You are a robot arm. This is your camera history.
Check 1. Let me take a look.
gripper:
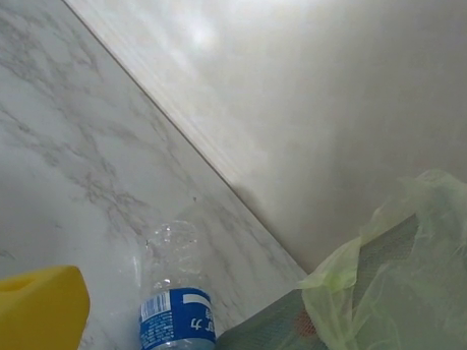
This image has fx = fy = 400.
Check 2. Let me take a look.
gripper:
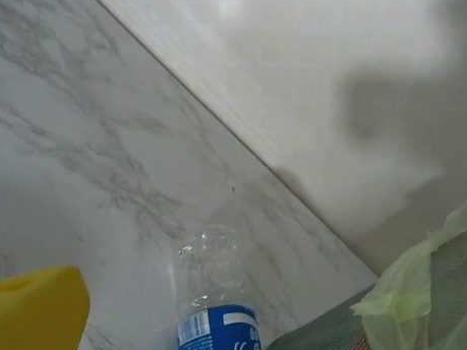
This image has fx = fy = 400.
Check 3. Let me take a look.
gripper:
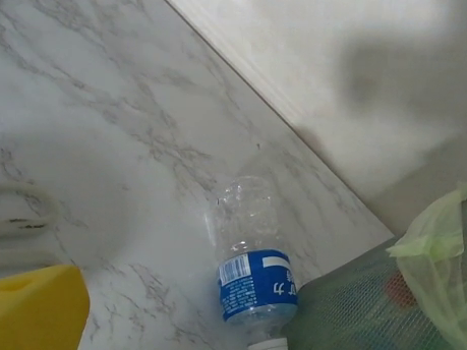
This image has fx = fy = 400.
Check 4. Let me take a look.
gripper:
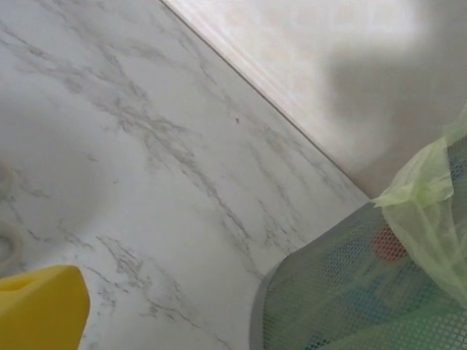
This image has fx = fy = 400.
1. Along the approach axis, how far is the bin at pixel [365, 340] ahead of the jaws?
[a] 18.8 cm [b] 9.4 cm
b
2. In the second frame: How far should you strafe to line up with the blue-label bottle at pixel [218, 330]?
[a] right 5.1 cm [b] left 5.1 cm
b
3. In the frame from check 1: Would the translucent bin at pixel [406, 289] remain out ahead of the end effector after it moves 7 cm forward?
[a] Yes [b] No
a
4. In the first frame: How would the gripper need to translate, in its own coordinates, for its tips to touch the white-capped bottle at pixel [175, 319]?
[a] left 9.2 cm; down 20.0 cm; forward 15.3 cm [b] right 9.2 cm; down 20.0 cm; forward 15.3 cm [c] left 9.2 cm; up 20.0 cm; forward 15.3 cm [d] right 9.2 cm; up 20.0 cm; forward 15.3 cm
a
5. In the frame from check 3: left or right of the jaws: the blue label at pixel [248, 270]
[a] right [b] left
b
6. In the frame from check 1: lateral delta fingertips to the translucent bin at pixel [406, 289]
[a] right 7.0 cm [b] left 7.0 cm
a
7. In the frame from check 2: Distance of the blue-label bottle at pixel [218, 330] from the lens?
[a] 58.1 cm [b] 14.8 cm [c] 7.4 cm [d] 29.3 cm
d
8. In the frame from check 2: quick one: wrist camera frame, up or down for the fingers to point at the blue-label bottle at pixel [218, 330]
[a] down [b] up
a
